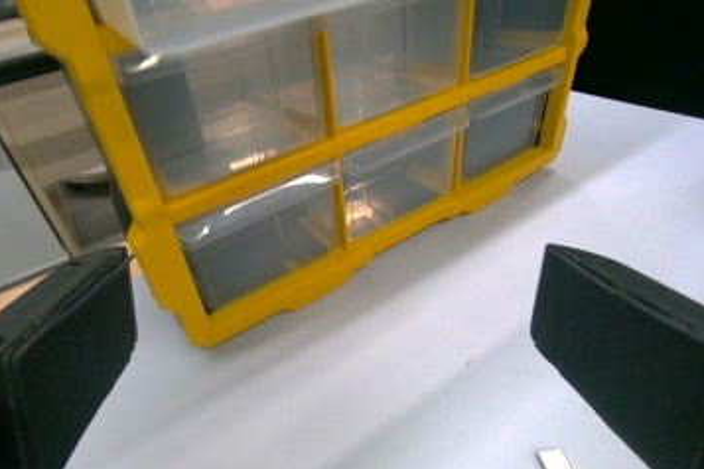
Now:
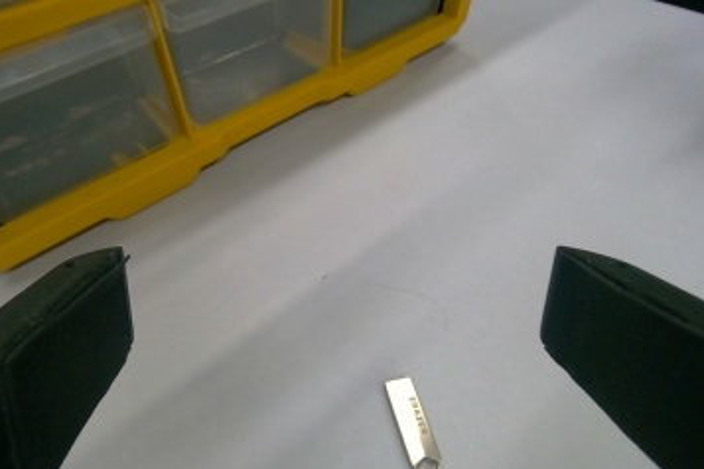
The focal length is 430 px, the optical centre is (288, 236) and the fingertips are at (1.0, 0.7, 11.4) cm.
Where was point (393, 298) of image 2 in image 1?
[533, 383]
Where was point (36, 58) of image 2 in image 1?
[268, 198]
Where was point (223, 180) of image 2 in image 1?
[370, 281]
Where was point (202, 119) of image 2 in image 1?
[354, 234]
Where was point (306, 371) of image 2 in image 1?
[465, 439]
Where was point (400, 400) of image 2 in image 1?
[556, 468]
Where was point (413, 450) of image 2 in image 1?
out of view
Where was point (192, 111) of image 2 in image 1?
[348, 228]
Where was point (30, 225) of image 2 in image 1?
[234, 312]
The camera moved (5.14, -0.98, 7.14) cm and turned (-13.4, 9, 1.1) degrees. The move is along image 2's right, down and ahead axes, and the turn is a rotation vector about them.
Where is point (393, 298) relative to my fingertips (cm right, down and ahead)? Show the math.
Same point in image 1: (533, 383)
Lens distortion: small
Without the rotation = (533, 383) rotated by (13.4, -9, -1.1) degrees = (443, 267)
Parallax in x = 443 - 393 = 50 px
Pixels from centre = 443 - 288 = 155 px
Depth = (focal length * move right - pixels from centre * move ahead) / parallax = (430 * 5.14 - 155 * 7.14) / 50 = (2210.2 - 1106.7) / 50 = 1103.5 / 50 = 22.1 cm
Right of the camera = (x - centre x) * depth / focal length = (393 - 288) * 22.1 / 430 = 5.4 cm
Down from the camera = (y - centre y) * depth / focal length = (298 - 236) * 22.1 / 430 = 3.2 cm
Offset = (right, down, depth) - fingertips = (5.4, 3.2, 22.1) - (1.0, 0.7, 11.4) = (4.4, 2.5, 10.7) cm
Between the fingers? no
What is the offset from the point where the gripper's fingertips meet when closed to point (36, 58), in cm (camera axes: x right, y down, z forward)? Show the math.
Same point in image 1: (268, 198)
Lens distortion: small
Without the rotation = (268, 198) rotated by (13.4, -9, -1.1) degrees = (194, 92)
Parallax in x = 194 - 36 = 158 px
Pixels from centre = 194 - 288 = -94 px
Depth = (focal length * move right - pixels from centre * move ahead) / parallax = (430 * 5.14 - (-94) * 7.14) / 158 = (2210.2 - (-671.16)) / 158 = 2881.36 / 158 = 18.2 cm
Right of the camera ~ -10.8 cm
Down from the camera ~ -7.7 cm
Offset = (right, down, depth) - fingertips = (-10.8, -7.7, 18.2) - (1.0, 0.7, 11.4) = (-11.8, -8.4, 6.8) cm
Between the fingers? no
